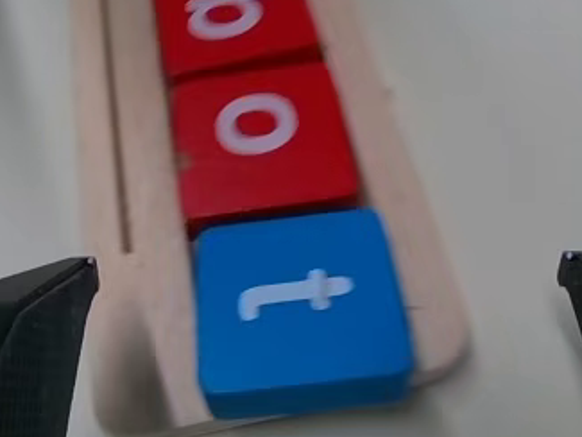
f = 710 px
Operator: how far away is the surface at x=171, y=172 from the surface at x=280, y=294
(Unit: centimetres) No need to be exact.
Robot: approx 4 cm
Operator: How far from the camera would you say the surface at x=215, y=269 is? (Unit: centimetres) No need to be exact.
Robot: Roughly 11 cm.
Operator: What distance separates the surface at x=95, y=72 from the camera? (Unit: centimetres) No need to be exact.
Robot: Roughly 15 cm from the viewpoint.
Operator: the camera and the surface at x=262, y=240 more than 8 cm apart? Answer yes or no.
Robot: yes
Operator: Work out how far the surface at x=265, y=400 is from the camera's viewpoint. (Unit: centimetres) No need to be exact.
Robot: I'd say 10 cm.
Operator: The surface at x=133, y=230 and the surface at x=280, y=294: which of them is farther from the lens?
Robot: The more distant is the surface at x=133, y=230.
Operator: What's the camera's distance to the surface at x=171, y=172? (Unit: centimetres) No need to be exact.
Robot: Close to 13 cm.
